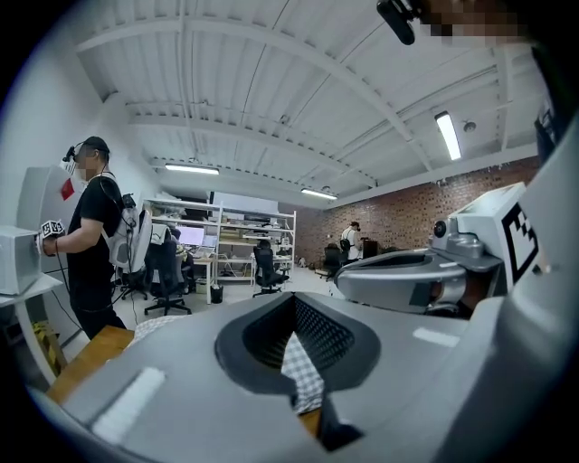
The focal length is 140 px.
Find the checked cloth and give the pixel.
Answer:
(303, 371)

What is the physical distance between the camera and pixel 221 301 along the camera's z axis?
2650 mm
